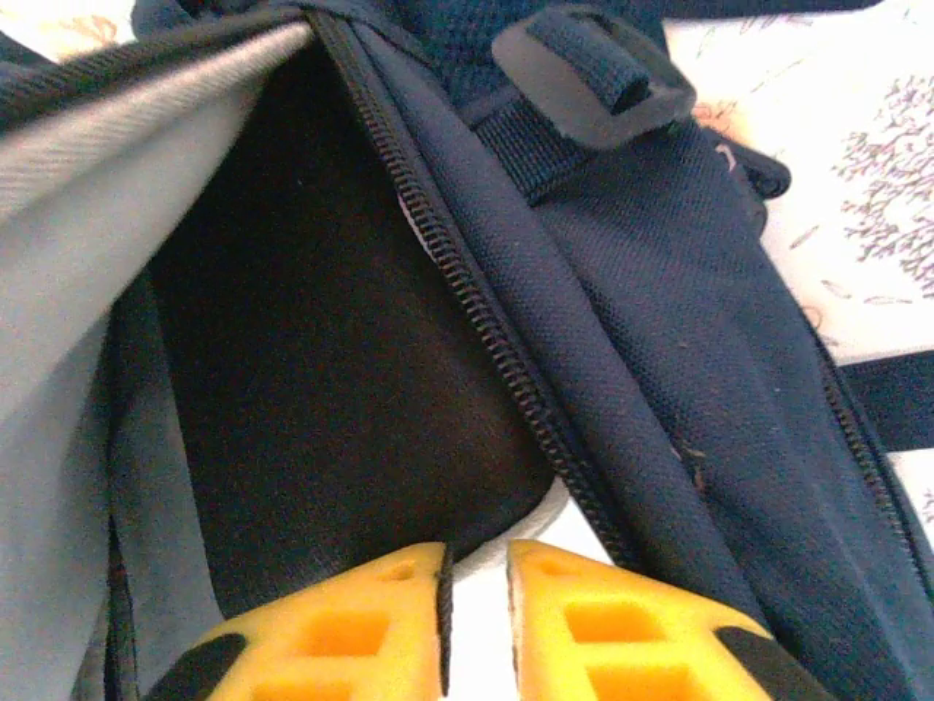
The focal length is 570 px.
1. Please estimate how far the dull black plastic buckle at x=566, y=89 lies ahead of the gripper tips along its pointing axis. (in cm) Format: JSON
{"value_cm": 4.8}
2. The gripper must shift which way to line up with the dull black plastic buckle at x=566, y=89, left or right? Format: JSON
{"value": "right"}
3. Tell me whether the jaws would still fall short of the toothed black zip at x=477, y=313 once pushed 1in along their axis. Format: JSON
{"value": false}
